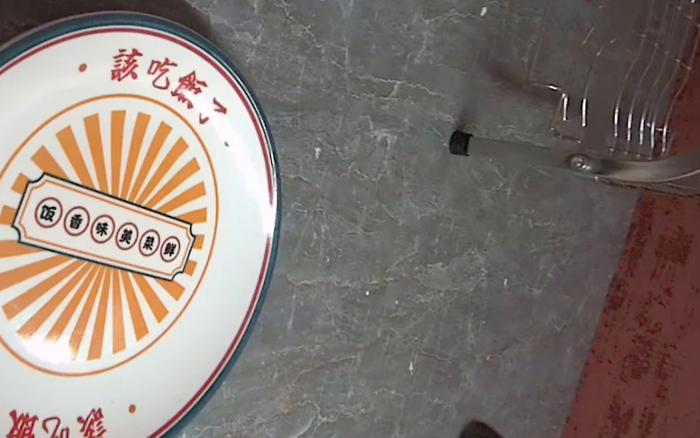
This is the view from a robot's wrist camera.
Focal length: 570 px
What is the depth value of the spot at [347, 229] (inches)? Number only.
15
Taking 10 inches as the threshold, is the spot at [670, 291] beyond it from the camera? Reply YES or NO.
YES
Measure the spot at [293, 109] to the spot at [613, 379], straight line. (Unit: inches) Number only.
27
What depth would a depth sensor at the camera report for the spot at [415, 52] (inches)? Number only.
15
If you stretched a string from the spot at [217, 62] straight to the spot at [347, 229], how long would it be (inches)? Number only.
6
